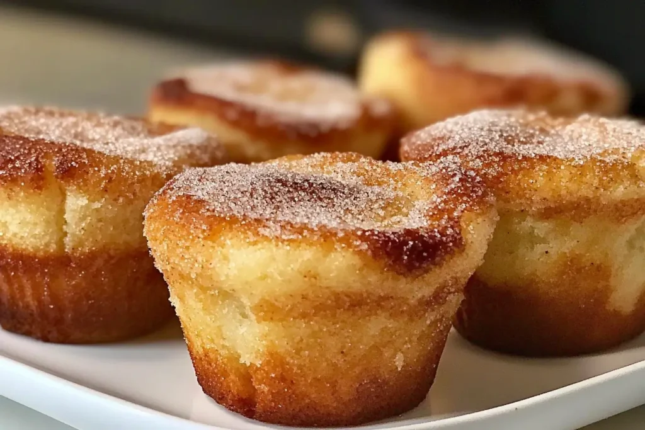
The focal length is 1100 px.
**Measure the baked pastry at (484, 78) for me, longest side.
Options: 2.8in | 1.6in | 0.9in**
2.8in

